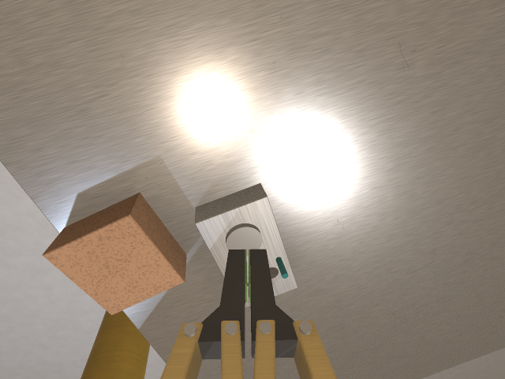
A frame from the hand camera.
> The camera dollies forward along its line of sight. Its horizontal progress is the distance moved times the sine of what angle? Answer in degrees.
29°
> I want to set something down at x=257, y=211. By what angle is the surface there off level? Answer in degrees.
0°
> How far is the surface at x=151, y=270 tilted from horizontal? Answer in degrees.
0°
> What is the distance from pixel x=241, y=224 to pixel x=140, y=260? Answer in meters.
0.091 m
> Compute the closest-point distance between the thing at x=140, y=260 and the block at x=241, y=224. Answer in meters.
0.031 m
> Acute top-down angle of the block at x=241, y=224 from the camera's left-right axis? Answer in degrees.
72°
